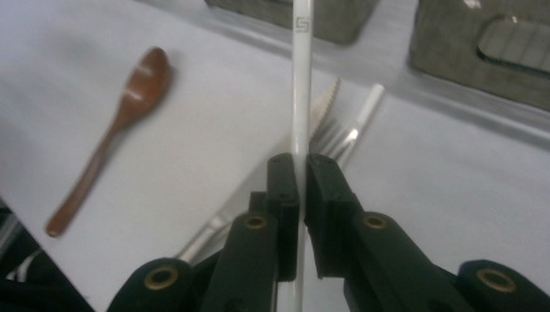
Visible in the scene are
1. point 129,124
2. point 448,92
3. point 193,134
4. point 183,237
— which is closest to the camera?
point 448,92

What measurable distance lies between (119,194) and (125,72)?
4.71 inches

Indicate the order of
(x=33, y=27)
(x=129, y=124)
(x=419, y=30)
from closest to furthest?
(x=419, y=30)
(x=129, y=124)
(x=33, y=27)

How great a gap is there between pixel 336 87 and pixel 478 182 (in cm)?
10.2

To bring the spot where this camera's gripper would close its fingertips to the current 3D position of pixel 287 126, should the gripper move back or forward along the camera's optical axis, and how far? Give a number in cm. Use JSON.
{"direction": "forward", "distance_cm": 9.3}

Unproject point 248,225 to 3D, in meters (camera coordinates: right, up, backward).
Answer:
(-0.006, -0.016, -0.064)

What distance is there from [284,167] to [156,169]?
174 millimetres

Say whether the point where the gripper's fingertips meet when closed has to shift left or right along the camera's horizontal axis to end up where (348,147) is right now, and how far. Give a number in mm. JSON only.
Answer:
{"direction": "right", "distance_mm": 41}

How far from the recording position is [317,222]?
0.246 ft

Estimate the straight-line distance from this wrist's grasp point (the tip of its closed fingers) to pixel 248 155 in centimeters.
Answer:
10.0

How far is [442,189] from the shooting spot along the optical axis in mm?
165

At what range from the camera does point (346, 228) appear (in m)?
0.068

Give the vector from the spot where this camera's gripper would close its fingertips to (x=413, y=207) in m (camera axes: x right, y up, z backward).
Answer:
(0.074, -0.024, -0.055)

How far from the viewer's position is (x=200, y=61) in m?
0.246

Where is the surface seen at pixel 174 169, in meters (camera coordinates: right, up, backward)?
(-0.079, -0.011, -0.224)

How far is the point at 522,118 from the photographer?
16.3 centimetres

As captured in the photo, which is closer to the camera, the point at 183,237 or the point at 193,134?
the point at 183,237

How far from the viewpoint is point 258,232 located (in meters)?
0.061

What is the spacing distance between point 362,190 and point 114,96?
9.36 inches

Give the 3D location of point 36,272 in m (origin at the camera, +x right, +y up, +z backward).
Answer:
(-0.249, -0.123, -0.294)

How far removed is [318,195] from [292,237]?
0.013m

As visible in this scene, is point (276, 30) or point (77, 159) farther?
point (77, 159)

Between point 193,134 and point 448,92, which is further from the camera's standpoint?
point 193,134

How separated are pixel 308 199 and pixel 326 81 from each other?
141 millimetres

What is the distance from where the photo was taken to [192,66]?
0.247 meters

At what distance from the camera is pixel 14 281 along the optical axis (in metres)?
0.296

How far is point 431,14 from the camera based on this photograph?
14.0 cm
